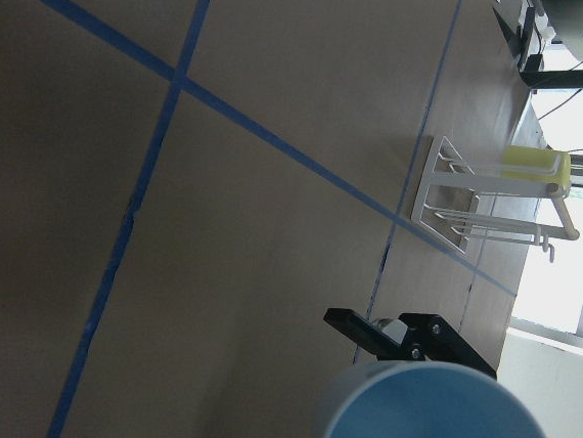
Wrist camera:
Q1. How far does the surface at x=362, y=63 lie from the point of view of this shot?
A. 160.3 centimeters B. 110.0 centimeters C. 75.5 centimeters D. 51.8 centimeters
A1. D

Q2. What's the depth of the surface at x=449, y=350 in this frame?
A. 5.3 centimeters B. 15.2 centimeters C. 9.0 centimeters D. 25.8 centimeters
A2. D

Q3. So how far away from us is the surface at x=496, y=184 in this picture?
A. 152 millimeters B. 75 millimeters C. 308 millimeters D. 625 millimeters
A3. D

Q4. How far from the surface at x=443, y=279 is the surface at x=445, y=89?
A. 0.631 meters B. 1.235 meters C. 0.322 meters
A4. C

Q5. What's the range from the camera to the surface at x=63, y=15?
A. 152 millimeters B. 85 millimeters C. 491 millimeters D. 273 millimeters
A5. D

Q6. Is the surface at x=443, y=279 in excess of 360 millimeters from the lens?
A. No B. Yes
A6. B

